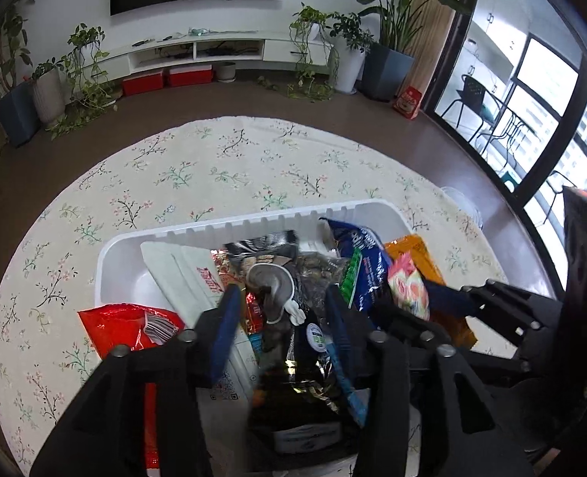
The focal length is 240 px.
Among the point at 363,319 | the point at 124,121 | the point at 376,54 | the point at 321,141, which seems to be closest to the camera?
the point at 363,319

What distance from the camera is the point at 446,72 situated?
157.4 centimetres

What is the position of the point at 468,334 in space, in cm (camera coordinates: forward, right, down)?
(14.3, 14.5, 8.0)

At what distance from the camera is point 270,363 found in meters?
0.112

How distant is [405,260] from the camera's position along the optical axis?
6.16 inches

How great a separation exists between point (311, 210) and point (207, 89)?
1.701 metres

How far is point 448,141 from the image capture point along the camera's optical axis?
1.730 metres

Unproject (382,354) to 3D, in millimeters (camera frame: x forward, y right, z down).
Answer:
(68, 30, 39)

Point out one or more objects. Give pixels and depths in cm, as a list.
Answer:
- white packet [183,277]: 12.1 cm
- floral cloth [213,170]: 24.5 cm
- white plastic bin [251,224]: 18.5 cm
- red packet [125,327]: 10.0 cm

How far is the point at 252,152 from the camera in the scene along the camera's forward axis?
275mm

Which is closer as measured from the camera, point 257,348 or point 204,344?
point 204,344

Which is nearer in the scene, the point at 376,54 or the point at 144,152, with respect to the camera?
the point at 144,152

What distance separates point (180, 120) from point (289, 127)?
3.701 ft

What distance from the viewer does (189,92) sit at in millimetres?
1329

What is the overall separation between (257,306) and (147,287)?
0.099 m

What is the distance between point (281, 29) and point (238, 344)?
2.143 meters

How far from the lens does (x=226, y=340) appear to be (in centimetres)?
8.5

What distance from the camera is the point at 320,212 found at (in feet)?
0.671
